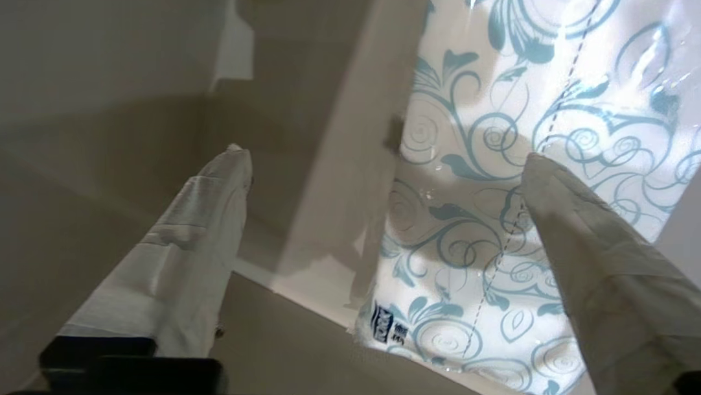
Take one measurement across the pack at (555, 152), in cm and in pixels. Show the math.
True size ≈ 9.9 cm
Opposite edges: (405, 120), (689, 181)
Apparent size = √((689 − 405)² + (181 − 120)²) = 290 px
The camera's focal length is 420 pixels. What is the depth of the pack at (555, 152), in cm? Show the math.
Distance from the camera = focal length × true size / apparent size = 420 × 9.9 / 290 = 14.3 cm
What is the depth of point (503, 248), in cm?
16.0
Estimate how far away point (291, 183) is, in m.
0.25
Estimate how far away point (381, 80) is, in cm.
21.7
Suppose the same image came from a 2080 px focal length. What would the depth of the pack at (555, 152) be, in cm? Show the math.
Distance from the camera = focal length × true size / apparent size = 2080 × 9.9 / 290 = 71.0 cm
